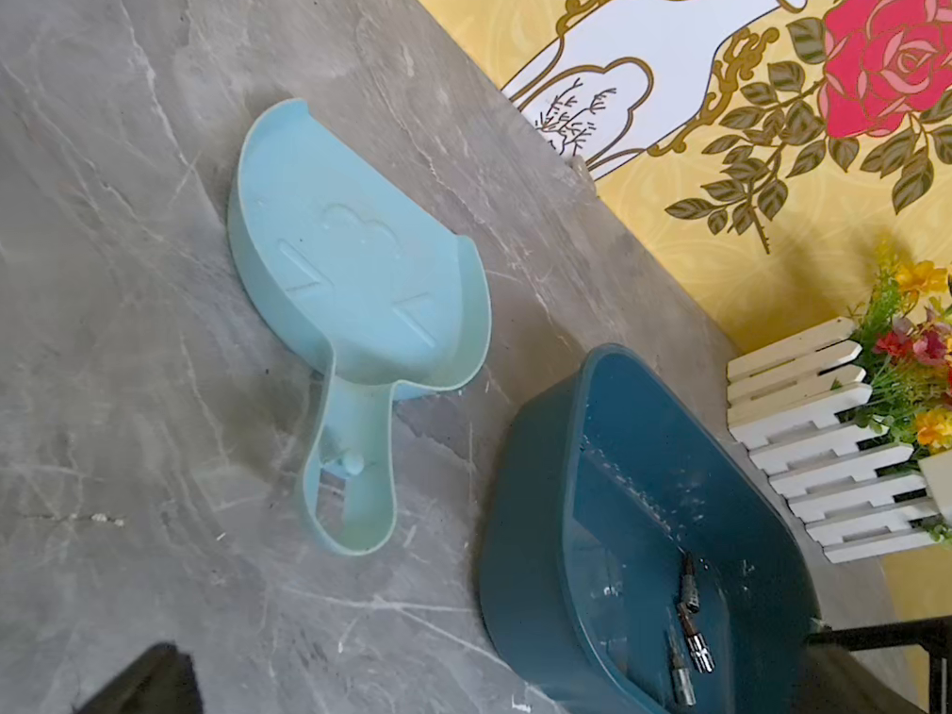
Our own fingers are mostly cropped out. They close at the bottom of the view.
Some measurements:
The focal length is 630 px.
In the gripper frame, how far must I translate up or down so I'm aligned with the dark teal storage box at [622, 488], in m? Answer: 0.184 m down
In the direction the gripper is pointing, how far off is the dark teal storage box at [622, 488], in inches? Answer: 10.1 in
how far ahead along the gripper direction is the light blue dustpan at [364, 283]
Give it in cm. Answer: 22.6 cm
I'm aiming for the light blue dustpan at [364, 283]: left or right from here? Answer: left
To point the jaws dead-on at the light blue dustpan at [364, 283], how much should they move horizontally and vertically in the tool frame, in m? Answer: 0.060 m to the left; 0.036 m down
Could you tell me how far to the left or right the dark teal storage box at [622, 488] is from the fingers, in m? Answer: 0.088 m to the right
